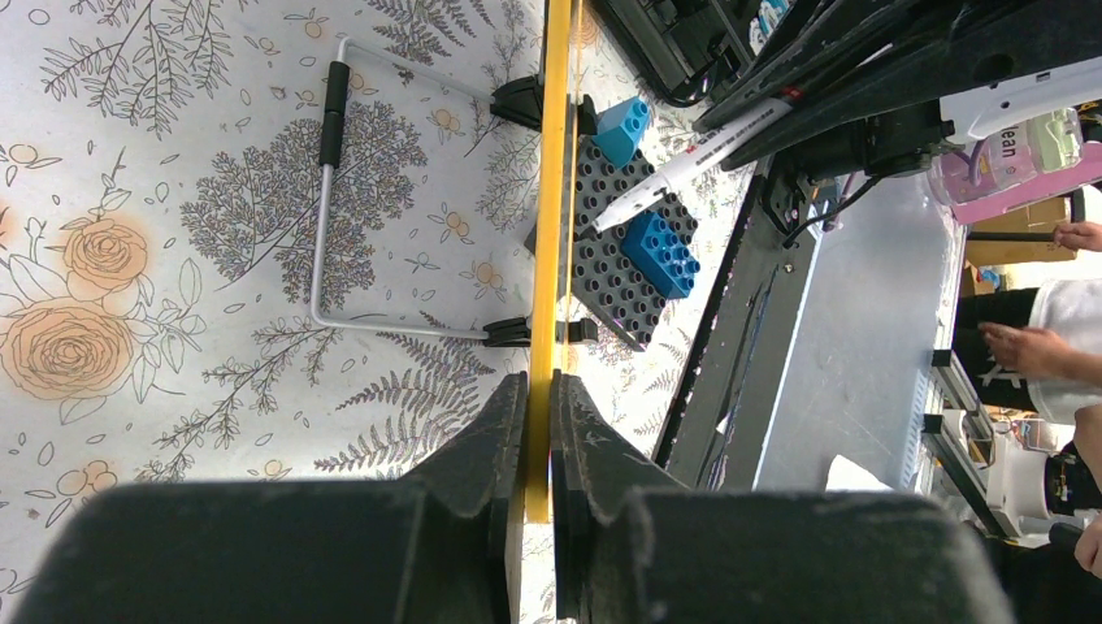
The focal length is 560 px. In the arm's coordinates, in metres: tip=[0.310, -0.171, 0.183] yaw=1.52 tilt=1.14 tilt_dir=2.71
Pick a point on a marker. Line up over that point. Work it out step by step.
Marker: at (728, 137)
Spot straight below the gripper: (337, 388)
Offset right in the picture ≈ 0.064 m
Offset up in the picture ≈ 0.083 m
Picture right, in the arm's axes = (cos(yaw), sin(yaw)) = (cos(1.52), sin(1.52)) = (0.051, 0.999)
Picture up, in the arm's axes = (-sin(yaw), cos(yaw)) = (-0.999, 0.051)
Move = offset right × picture right + offset up × picture up = 0.064 × (0.051, 0.999) + 0.083 × (-0.999, 0.051) = (-0.080, 0.068) m
Target = tip + move = (0.310, -0.171) + (-0.080, 0.068) = (0.230, -0.103) m
Length of the move = √((-0.080)² + 0.068²) = 0.105 m
Already lined up (within 0.02 m)? 0.105 ≥ 0.02, so no
